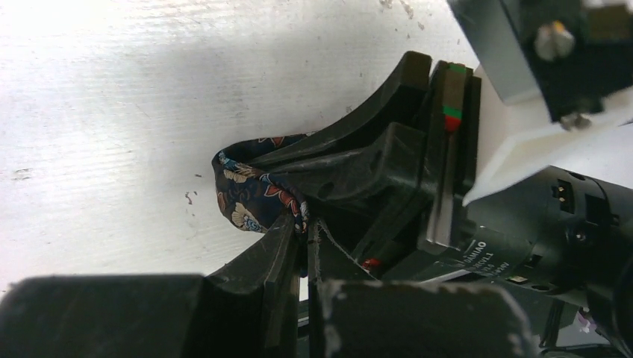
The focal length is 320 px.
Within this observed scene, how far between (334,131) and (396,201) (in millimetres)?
59

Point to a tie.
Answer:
(250,194)

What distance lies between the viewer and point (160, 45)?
16.5cm

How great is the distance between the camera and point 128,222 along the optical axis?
19.5 centimetres

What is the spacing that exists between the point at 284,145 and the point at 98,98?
0.331ft

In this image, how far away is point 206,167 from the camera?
0.648 feet

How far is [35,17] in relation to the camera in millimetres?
146

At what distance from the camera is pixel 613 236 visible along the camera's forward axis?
0.12 meters

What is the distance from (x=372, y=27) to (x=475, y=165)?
0.14 metres

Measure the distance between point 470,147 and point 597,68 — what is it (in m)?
0.04

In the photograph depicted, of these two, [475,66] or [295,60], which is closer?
[295,60]

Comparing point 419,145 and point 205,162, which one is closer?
point 419,145

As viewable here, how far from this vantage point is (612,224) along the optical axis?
121 millimetres

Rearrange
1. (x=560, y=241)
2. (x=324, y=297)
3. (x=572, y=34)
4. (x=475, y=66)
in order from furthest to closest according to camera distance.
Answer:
(x=475, y=66) > (x=560, y=241) > (x=572, y=34) > (x=324, y=297)

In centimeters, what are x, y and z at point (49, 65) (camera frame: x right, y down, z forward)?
(-12.8, -5.7, 15.4)

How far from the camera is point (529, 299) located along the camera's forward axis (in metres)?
0.37

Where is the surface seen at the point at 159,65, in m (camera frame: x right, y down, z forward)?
(-0.082, -0.062, 0.169)

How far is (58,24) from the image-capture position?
0.15 metres
